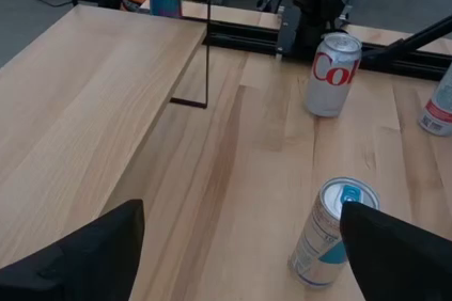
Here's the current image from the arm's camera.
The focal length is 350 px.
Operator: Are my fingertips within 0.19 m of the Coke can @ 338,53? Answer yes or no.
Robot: No
